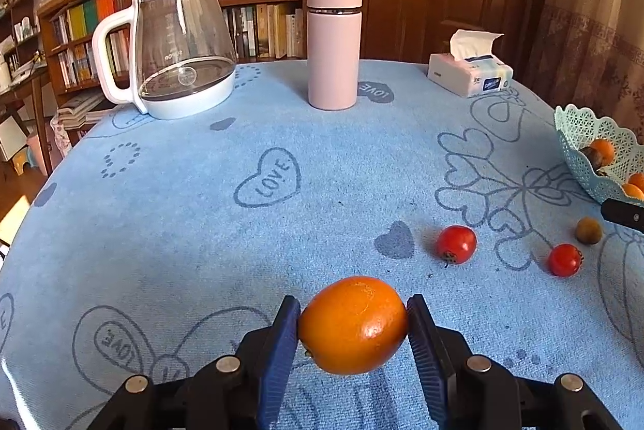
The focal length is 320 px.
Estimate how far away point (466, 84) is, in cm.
43.4
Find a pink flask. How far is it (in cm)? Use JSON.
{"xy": [334, 2], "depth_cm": 28.7}
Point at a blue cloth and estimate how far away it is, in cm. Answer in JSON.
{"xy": [168, 241], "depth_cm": 21.9}
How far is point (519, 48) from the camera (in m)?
1.045
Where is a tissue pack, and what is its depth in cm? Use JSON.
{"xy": [469, 77], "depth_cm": 42.4}
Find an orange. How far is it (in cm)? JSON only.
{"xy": [352, 327], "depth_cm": 10.1}
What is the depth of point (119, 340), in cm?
15.6
